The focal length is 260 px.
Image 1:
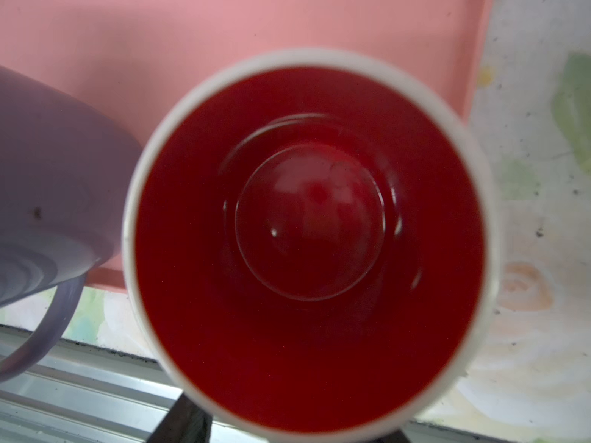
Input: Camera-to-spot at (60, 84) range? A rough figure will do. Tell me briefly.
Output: The spot at (60, 84) sits about 14 cm away.
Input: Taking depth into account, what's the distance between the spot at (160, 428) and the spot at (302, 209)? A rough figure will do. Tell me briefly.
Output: Best guess: 9 cm.
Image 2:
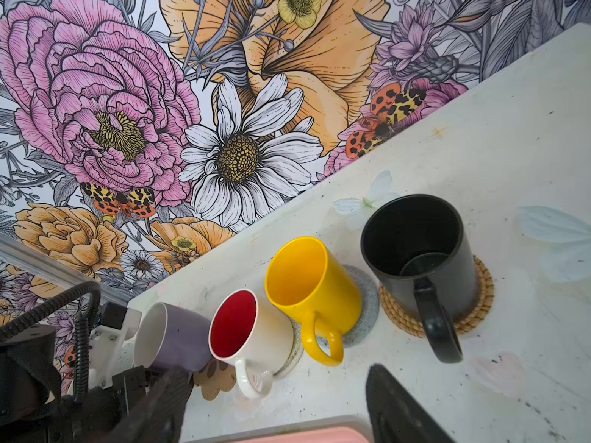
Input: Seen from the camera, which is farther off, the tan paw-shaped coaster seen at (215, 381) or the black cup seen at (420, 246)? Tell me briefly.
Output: It would be the tan paw-shaped coaster.
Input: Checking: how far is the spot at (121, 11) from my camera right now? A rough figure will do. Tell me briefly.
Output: Roughly 36 cm.
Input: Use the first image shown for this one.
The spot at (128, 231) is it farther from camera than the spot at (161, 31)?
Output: No.
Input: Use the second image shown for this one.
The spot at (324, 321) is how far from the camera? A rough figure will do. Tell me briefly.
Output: It's roughly 26 cm from the lens.
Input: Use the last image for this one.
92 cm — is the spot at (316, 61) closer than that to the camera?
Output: Yes.
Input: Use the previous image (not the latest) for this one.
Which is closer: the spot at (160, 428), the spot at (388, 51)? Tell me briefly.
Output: The closer one is the spot at (160, 428).
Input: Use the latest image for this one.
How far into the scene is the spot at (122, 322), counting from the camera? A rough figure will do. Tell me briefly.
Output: I'd estimate 30 cm.
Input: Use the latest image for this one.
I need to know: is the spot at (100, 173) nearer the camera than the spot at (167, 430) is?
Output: No.
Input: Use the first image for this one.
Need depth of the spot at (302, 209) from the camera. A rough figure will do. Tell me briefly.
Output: Approximately 13 cm.
